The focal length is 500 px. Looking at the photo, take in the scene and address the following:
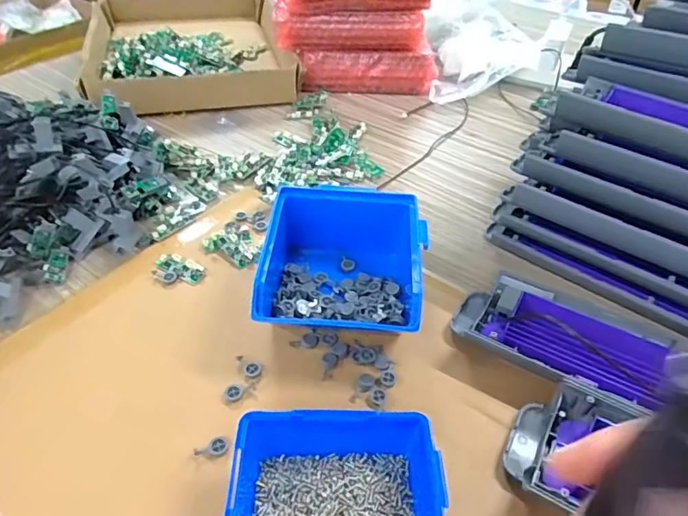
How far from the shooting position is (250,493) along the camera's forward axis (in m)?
0.286

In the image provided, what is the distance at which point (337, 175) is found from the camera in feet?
1.833

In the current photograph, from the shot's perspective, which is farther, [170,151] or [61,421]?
[170,151]

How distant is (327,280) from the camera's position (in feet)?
1.396

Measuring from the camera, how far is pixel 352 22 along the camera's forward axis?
2.266 ft

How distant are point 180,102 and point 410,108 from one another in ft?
1.028

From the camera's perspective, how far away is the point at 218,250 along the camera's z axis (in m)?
0.453

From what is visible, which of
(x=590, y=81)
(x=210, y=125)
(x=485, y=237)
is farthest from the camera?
(x=210, y=125)

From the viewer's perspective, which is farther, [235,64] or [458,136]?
[235,64]

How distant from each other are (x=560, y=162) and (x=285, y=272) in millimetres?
241

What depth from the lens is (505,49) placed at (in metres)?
0.764

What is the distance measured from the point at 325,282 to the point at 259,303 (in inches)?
3.58

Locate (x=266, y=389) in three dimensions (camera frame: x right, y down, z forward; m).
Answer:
(-0.055, 0.093, 0.355)

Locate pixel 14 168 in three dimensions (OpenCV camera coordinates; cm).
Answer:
(-28.7, -7.8, 43.8)

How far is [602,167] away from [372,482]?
0.285 meters

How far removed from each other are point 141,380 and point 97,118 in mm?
274

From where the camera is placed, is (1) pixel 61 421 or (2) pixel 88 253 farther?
(2) pixel 88 253

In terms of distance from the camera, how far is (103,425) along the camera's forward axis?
409mm

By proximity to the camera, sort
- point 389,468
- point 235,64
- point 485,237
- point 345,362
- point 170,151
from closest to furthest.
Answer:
1. point 389,468
2. point 345,362
3. point 485,237
4. point 170,151
5. point 235,64

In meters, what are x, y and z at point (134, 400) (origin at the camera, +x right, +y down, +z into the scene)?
(-0.179, 0.122, 0.430)

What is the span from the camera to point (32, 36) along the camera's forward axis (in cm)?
157.2

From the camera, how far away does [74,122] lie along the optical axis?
1.653 ft

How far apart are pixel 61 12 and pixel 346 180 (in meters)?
1.766
